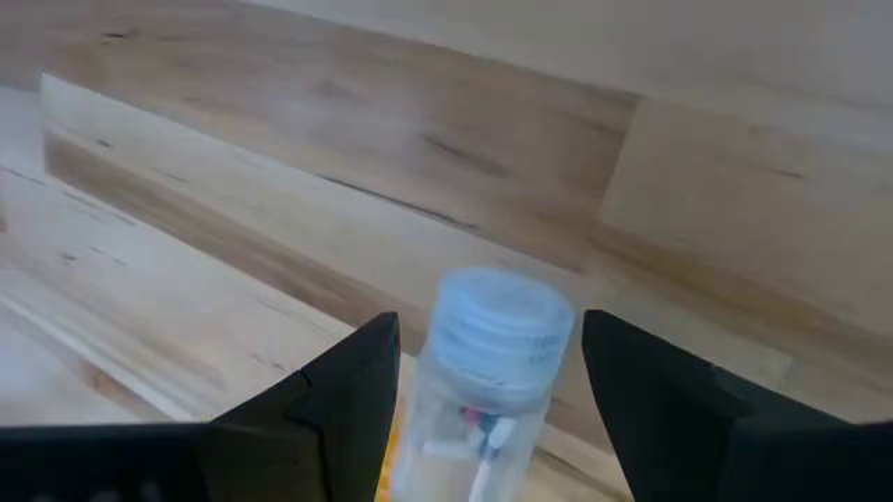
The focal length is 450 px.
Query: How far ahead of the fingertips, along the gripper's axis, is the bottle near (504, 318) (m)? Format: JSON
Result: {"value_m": 0.007}
